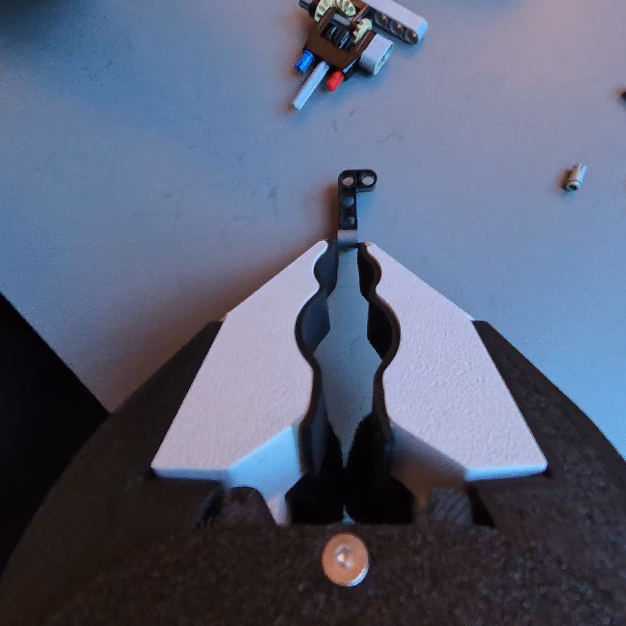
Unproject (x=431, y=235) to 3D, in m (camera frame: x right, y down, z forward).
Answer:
(0.050, -0.033, 0.157)

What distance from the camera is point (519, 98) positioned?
0.507 ft

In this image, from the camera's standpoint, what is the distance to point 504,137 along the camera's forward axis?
0.154 metres

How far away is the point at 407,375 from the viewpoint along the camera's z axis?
8.0 cm

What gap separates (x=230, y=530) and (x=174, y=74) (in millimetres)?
197

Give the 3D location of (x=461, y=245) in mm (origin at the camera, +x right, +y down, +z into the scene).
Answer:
(62, -29, 154)

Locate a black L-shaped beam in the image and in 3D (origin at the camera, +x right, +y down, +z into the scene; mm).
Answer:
(351, 199), at (17, -48, 158)

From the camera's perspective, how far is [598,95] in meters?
0.149

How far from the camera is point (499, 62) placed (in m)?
0.157

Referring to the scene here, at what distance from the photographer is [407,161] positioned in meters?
0.161

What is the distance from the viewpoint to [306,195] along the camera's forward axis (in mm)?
167

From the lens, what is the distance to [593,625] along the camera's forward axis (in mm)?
43

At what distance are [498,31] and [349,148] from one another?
0.279ft

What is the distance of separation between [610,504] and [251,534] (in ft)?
0.172

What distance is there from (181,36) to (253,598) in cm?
22.0
